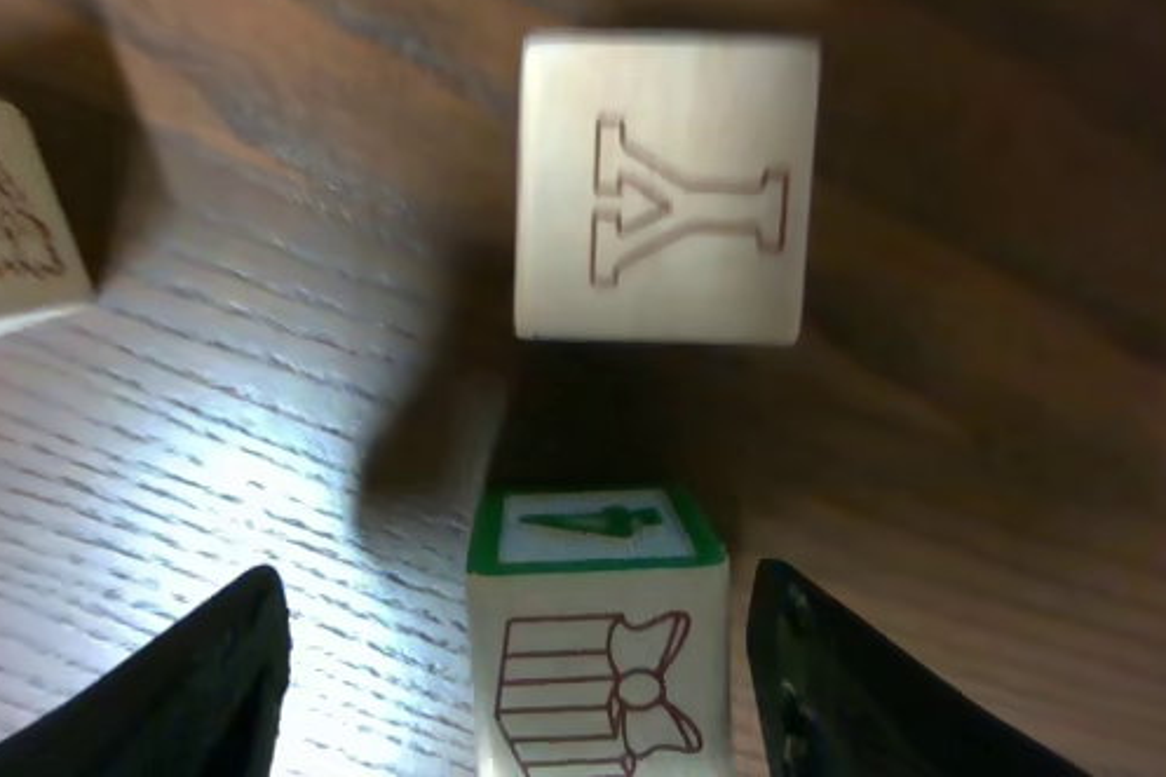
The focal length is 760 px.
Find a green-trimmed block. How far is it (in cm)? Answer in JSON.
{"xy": [599, 639], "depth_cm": 8.6}
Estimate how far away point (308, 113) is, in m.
0.105
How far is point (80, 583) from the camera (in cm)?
11.7
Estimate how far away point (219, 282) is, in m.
0.109
